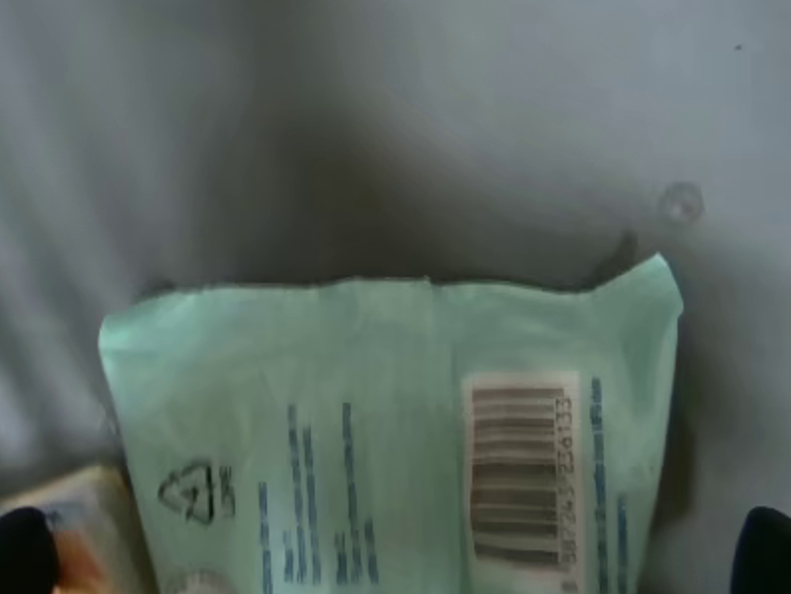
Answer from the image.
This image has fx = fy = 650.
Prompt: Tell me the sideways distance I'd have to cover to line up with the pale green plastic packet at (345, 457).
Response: 0.5 cm left.

